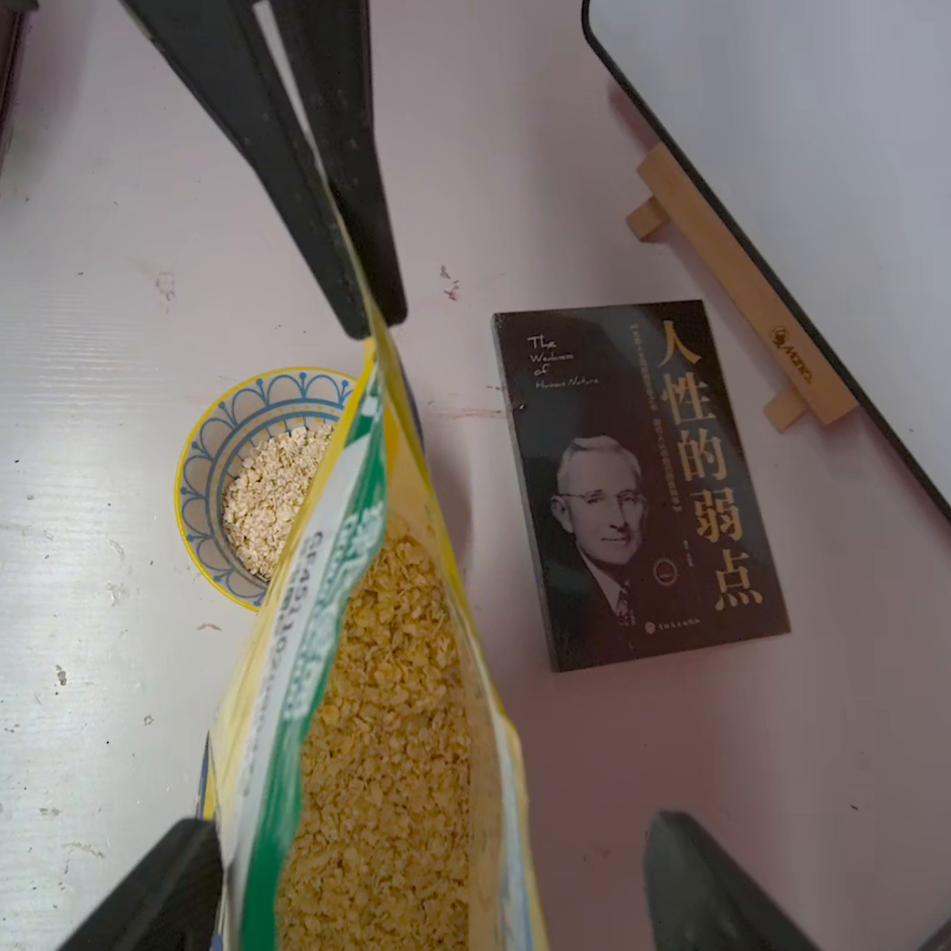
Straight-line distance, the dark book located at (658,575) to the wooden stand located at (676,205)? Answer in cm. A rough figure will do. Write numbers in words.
Twenty-two centimetres
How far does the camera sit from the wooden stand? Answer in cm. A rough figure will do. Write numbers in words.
Thirty-nine centimetres
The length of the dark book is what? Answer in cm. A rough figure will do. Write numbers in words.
Twenty-one centimetres
